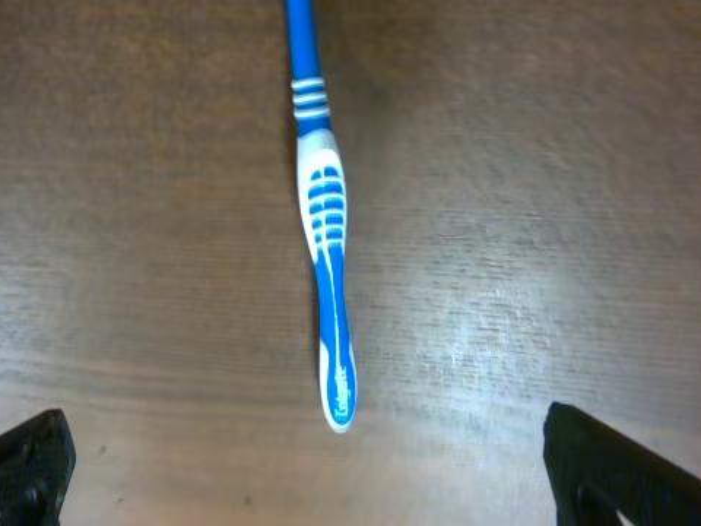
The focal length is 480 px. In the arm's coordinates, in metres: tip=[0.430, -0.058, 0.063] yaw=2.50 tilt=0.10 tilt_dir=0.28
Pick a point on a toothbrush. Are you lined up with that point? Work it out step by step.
Toothbrush: pixel (320, 174)
Spot straight below the gripper: (308, 263)
Error right in the picture ≈ 0.004 m
Error up in the picture ≈ 0.035 m
Picture right, in the arm's axes = (cos(yaw), sin(yaw)) = (cos(2.50), sin(2.50)) = (-0.801, 0.598)
Picture up, in the arm's axes = (-sin(yaw), cos(yaw)) = (-0.598, -0.801)
Move = error right * picture right + error up * picture up = 0.004 * (-0.801, 0.598) + 0.035 * (-0.598, -0.801) = (-0.024, -0.026) m
Target = tip + move = (0.430, -0.058) + (-0.024, -0.026) = (0.406, -0.084) m
Distance to move = sqrt((-0.024)^2 + (-0.026)^2) = 0.035 m
Lined up (within 0.02 m)? 0.035 >= 0.02, so no
